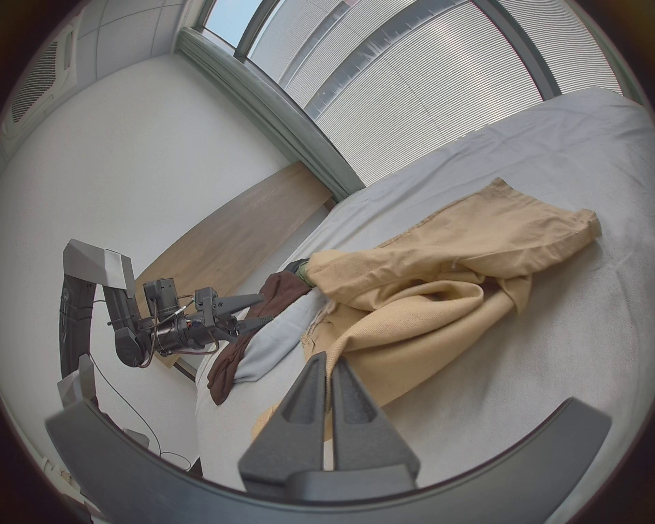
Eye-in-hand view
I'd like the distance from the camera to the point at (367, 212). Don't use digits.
sixty-five centimetres
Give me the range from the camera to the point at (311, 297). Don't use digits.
thirty-eight centimetres
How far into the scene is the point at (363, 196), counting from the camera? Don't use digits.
ninety-seven centimetres
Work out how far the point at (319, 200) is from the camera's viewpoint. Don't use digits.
one hundred twenty-seven centimetres
